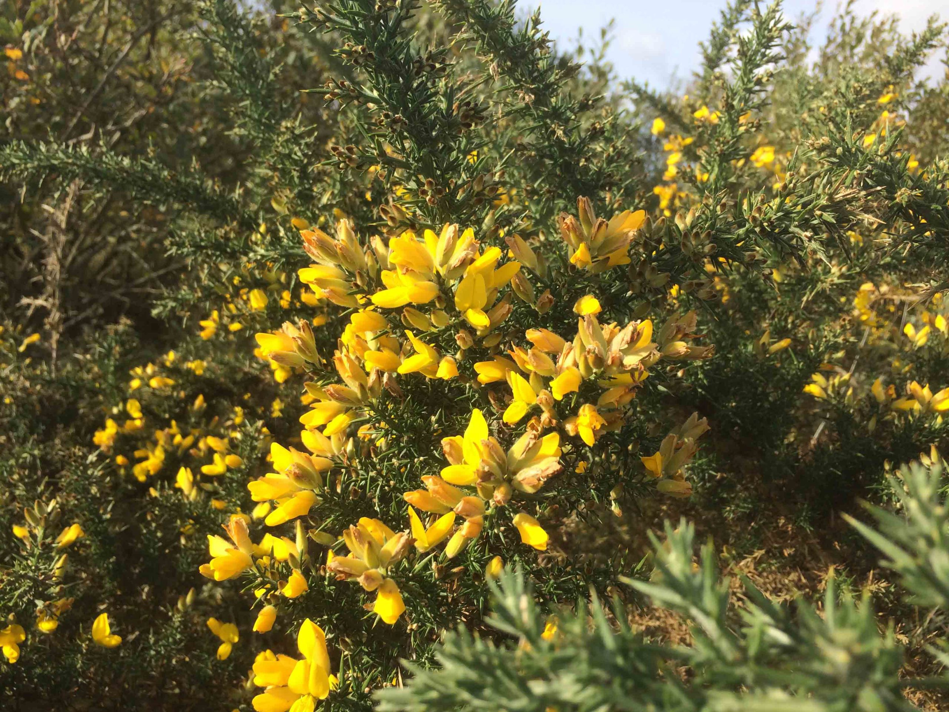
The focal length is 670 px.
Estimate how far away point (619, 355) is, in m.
0.198
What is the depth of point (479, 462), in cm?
18.8
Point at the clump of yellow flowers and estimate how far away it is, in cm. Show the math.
Pixel: (440, 354)
Opposite edges: (212, 628), (641, 225)
Apparent size = sqrt((641 - 212)^2 + (628 - 225)^2) = 589 px
Physical size: about 19.2 cm
Depth = focal length * physical size / apparent size = 670 * 19.2 / 589 = 21.8 cm
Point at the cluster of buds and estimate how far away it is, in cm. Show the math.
Pixel: (482, 477)
Opposite edges: (419, 523), (558, 434)
Apparent size = sqrt((558 - 419)^2 + (523 - 434)^2) = 165 px
Physical size: about 4.7 cm
Depth = focal length * physical size / apparent size = 670 * 4.7 / 165 = 19.1 cm
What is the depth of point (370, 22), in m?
0.250
